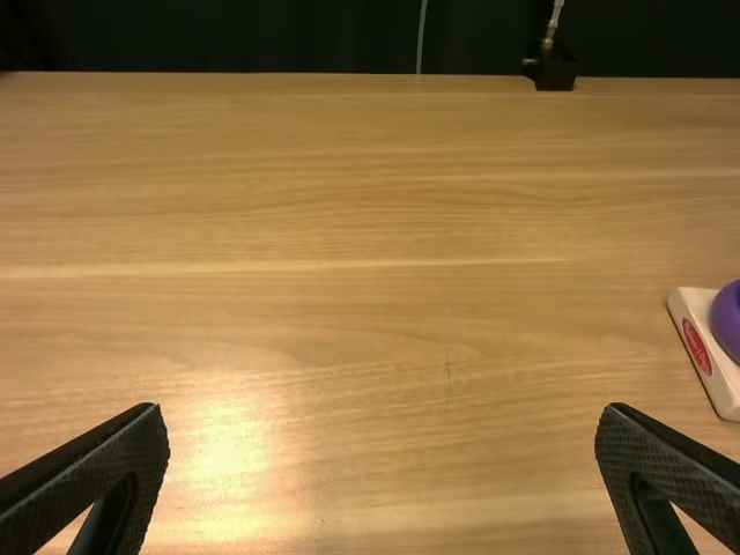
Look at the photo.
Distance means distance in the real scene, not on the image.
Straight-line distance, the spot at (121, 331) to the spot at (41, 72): 46.4 cm.
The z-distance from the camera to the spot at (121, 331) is 26.0 cm.
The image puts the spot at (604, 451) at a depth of 7.9 cm.
